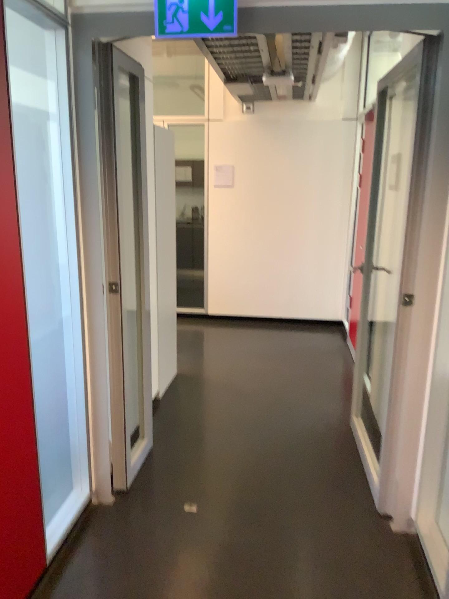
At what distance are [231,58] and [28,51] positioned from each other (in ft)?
5.74

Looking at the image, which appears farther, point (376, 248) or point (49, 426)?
point (376, 248)

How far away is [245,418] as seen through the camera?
3260mm

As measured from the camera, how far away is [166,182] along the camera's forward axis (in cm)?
346

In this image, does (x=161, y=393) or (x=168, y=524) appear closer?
(x=168, y=524)

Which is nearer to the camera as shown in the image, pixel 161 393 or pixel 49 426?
pixel 49 426

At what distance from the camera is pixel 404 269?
2.16 metres

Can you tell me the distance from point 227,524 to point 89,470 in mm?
719

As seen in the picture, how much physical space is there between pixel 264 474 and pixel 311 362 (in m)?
1.77

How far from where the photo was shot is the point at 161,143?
3.33 meters

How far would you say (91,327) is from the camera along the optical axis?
228 cm

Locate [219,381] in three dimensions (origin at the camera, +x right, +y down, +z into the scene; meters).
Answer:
(-0.03, 0.69, 3.86)

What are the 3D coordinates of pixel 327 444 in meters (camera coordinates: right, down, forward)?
(0.62, 0.90, 2.96)

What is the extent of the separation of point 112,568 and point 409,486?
52.7 inches

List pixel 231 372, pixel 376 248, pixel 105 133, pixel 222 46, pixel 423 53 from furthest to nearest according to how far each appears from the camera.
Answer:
pixel 231 372 → pixel 222 46 → pixel 376 248 → pixel 105 133 → pixel 423 53

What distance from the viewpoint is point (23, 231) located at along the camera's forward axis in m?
1.70

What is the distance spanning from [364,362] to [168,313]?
1469 millimetres

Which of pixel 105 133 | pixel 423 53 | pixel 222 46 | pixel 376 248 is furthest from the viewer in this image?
pixel 222 46

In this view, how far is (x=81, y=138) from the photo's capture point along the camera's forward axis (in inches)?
81.7

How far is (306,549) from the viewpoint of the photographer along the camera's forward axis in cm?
213

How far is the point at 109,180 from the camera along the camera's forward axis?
223 cm

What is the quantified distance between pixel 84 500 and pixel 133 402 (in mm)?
510

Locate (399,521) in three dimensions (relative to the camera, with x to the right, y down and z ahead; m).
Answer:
(0.82, 1.06, 2.31)
